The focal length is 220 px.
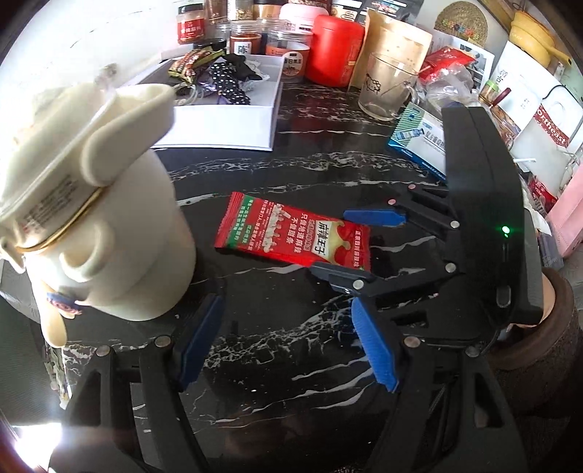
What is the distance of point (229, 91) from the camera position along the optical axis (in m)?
0.293

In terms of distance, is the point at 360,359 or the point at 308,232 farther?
the point at 308,232

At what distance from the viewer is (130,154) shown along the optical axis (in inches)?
2.72

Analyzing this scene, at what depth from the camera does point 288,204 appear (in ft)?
0.810

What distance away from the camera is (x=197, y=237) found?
21.4 centimetres

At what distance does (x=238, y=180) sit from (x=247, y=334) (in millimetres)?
172

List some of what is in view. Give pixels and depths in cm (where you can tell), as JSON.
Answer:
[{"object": "cream pot", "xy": [120, 233], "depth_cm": 7.8}, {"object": "white box", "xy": [226, 124], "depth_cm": 24.6}, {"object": "red snack packet", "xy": [295, 233], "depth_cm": 22.1}, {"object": "red canister", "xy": [335, 51], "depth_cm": 34.6}, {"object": "glass mug", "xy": [386, 87]}, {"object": "black marble table", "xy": [292, 175], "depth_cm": 27.0}]

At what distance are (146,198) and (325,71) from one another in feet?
1.587

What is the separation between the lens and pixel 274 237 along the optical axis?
0.216m

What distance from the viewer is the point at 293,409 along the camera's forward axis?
0.484 ft

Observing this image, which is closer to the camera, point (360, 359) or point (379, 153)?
point (360, 359)

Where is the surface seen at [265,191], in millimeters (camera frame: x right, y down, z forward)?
(-27, -50, 251)

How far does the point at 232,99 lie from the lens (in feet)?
0.996

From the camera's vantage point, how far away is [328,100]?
39.0 cm

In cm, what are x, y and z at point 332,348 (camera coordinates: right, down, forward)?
(3.9, 9.9, 17.8)

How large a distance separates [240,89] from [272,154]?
13.8 cm

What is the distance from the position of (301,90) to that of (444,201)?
380 mm
